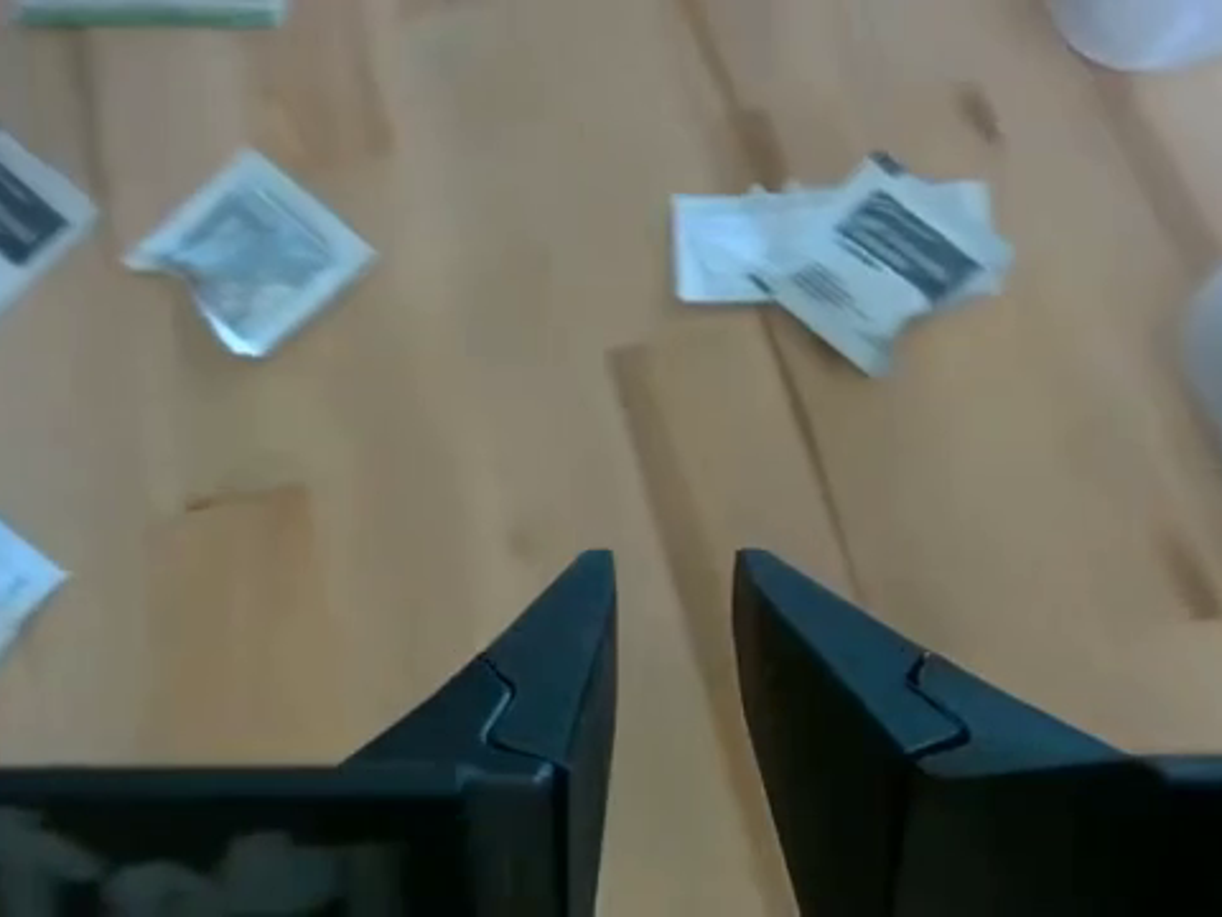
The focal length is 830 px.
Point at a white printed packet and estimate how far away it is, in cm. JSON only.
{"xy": [266, 253], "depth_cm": 23.9}
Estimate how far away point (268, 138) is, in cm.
25.2
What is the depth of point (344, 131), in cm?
25.2
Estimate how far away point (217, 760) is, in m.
0.204
